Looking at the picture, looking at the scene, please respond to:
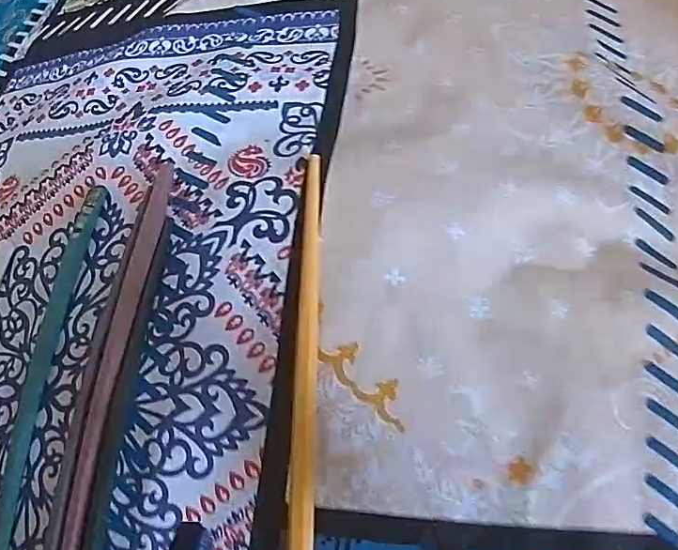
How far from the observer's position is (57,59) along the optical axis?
0.247 m

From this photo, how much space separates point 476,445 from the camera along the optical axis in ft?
0.453

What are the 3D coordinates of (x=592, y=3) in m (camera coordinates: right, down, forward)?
(0.106, -0.121, 0.212)

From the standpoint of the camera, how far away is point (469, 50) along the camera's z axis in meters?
0.199

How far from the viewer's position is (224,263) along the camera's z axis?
0.559 ft

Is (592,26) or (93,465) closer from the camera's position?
(93,465)

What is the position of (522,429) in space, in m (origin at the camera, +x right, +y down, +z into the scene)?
(0.047, 0.038, 0.138)

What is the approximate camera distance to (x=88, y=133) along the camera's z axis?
0.706ft

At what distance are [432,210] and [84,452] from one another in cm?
12.3

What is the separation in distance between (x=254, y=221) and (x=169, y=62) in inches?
3.99

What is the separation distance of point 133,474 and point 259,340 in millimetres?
52

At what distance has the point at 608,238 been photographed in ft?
0.519

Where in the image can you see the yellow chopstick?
[298, 529]

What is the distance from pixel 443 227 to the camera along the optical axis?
6.53 inches

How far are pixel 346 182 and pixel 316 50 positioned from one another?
0.070 meters

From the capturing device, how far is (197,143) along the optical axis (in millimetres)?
200

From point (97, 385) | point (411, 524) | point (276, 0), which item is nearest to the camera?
point (411, 524)
